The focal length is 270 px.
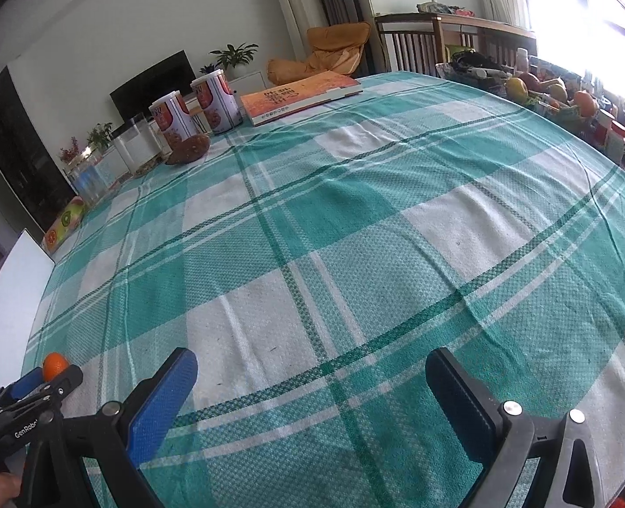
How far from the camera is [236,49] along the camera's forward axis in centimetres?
203.8

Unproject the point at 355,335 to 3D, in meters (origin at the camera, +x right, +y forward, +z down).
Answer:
(0.022, 0.136, 0.042)

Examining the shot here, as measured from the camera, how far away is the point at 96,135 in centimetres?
194.8

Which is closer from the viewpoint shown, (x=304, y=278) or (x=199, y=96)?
(x=304, y=278)

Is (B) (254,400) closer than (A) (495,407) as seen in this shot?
No

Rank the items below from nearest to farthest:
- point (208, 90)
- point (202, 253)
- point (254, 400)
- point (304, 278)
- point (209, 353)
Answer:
point (254, 400) → point (209, 353) → point (304, 278) → point (202, 253) → point (208, 90)

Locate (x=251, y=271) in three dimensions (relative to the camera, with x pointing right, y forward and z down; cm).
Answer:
(-4.3, 18.6, 1.2)

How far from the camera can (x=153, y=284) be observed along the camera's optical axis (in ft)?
0.679

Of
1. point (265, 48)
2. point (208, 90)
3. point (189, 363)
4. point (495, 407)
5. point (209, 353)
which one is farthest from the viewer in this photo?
point (265, 48)

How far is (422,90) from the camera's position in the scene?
15.14 inches

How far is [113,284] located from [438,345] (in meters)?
0.290

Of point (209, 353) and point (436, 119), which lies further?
point (436, 119)

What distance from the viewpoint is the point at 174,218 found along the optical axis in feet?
0.900

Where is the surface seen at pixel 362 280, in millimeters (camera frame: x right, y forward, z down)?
(30, 159, 16)

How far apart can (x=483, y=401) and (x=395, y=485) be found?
2.26 inches

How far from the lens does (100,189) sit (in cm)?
41.8

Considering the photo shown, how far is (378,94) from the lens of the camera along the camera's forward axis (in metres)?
0.397

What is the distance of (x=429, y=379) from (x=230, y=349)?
0.110 meters

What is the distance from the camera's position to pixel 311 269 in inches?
6.89

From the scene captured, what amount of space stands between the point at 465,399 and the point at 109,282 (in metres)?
0.315

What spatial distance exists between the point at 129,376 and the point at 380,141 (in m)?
0.317

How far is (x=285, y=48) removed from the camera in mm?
2170

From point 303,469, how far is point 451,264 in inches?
5.42
